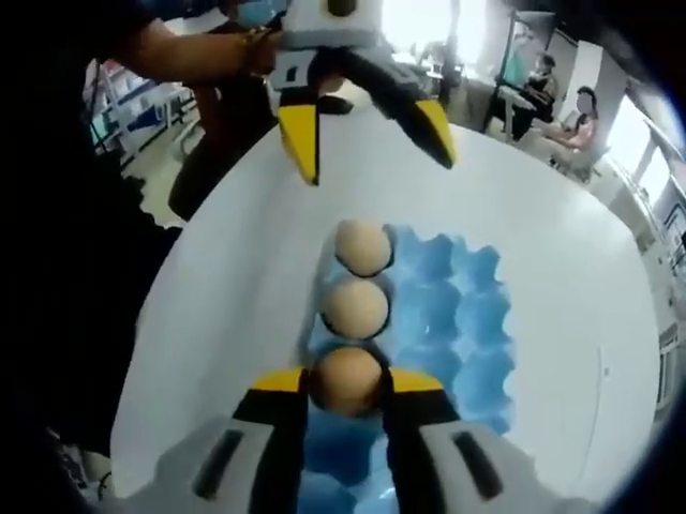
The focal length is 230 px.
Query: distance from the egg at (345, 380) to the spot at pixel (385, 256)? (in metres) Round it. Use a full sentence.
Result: Taking depth into account, the egg at (345, 380) and the spot at pixel (385, 256) are 0.09 m apart.
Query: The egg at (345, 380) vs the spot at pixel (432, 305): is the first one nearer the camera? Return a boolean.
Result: True
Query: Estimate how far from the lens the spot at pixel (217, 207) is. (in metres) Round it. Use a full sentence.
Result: Seen from the camera, the spot at pixel (217, 207) lies at a depth of 0.24 m.
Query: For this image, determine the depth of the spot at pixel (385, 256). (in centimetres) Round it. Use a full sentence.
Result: The spot at pixel (385, 256) has a depth from the camera of 16 cm.
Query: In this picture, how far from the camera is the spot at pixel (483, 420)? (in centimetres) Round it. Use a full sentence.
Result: The distance from the camera to the spot at pixel (483, 420) is 10 cm.
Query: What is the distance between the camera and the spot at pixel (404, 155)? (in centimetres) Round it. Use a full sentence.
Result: The spot at pixel (404, 155) lies at roughly 30 cm from the camera.
